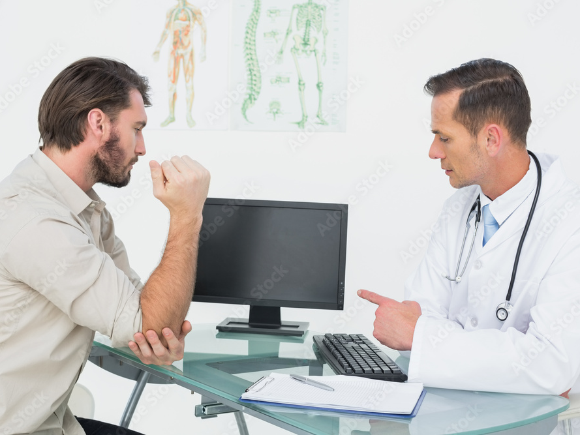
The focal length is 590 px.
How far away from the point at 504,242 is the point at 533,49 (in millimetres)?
1485

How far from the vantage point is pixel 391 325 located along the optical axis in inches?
57.7

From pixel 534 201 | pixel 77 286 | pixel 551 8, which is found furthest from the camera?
pixel 551 8

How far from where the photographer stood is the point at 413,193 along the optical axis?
283cm

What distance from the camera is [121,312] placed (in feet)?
4.35

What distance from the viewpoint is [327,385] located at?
1285mm

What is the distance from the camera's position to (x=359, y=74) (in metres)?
2.85

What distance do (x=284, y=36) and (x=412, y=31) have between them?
619mm

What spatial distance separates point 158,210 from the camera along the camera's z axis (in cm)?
306

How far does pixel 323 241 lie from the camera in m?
2.02

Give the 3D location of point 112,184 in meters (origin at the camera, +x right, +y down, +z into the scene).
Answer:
(-0.50, -0.09, 1.64)

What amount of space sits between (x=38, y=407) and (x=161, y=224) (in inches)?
69.9

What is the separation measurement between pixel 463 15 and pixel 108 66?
183 centimetres

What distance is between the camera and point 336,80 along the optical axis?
113 inches

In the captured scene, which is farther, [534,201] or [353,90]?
[353,90]

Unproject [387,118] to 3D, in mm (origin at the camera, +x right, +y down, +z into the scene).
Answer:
(469, -479, 2836)

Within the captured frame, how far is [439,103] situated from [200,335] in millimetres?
1064

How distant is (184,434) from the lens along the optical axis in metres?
3.00

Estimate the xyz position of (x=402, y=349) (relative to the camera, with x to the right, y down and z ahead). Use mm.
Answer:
(277, 326, 1443)

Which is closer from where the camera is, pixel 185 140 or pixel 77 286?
pixel 77 286

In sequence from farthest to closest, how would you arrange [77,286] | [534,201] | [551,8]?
[551,8]
[534,201]
[77,286]

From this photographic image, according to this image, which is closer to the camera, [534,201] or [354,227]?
[534,201]

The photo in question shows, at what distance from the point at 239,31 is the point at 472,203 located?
5.25ft
